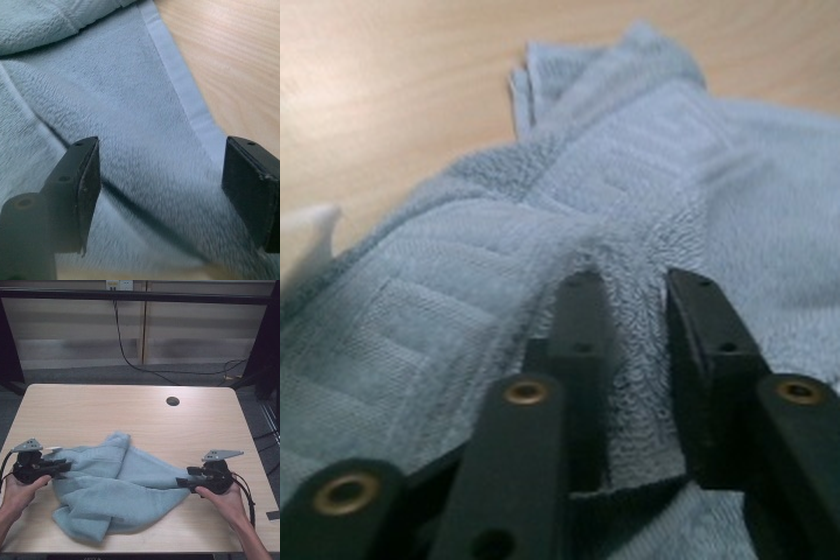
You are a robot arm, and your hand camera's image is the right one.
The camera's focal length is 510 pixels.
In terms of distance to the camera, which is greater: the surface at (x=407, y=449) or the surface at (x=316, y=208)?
surface at (x=316, y=208)
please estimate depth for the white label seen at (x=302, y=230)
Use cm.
17.8
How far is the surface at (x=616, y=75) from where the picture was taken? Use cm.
24.4
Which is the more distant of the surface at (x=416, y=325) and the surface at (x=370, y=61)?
surface at (x=370, y=61)
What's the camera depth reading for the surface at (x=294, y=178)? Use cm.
18.9
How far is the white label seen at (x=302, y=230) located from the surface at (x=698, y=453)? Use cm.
15.5
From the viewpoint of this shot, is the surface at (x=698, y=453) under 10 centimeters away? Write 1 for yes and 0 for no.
1
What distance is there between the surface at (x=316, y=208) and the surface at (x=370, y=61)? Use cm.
9.4
